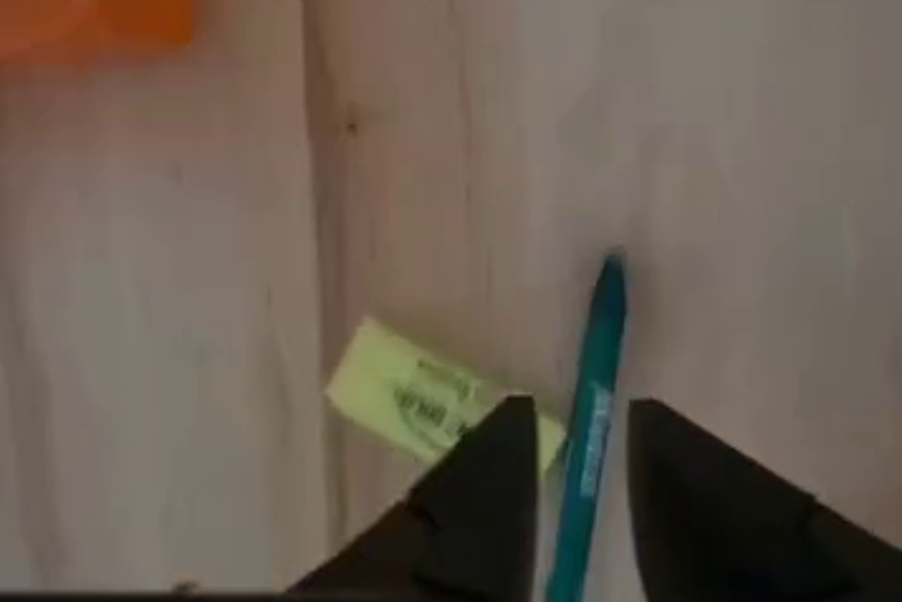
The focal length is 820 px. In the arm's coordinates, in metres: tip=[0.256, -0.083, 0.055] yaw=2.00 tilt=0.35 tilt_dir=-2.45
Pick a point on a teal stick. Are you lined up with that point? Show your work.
Teal stick: pixel (607, 307)
Spot straight below the gripper: (598, 391)
Error right in the image ≈ 0.003 m
Error up in the image ≈ 0.018 m
Image right, in the arm's axes = (cos(yaw), sin(yaw)) = (cos(2.00), sin(2.00)) = (-0.416, 0.909)
Image up, in the arm's axes = (-sin(yaw), cos(yaw)) = (-0.909, -0.416)
Move = error right × image right + error up × image up = 0.003 × (-0.416, 0.909) + 0.018 × (-0.909, -0.416) = (-0.018, -0.005) m
Target = tip + move = (0.256, -0.083) + (-0.018, -0.005) = (0.238, -0.088) m
Distance to move = √((-0.018)² + (-0.005)²) = 0.019 m
Lined up (within 0.02 m)? 0.019 < 0.02, so yes
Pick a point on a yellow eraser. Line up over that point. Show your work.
Yellow eraser: pixel (418, 398)
Spot straight below the gripper: (598, 391)
Error right in the image ≈ -0.038 m
Error up in the image ≈ -0.001 m
Image right, in the arm's axes = (cos(yaw), sin(yaw)) = (cos(2.00), sin(2.00)) = (-0.416, 0.909)
Image up, in the arm's axes = (-sin(yaw), cos(yaw)) = (-0.909, -0.416)
Move = error right × image right + error up × image up = -0.038 × (-0.416, 0.909) + (-0.001) × (-0.909, -0.416) = (0.017, -0.034) m
Target = tip + move = (0.256, -0.083) + (0.017, -0.034) = (0.273, -0.117) m
Distance to move = √(0.017² + (-0.034)²) = 0.038 m
Already lined up (within 0.02 m)? 0.038 ≥ 0.02, so no
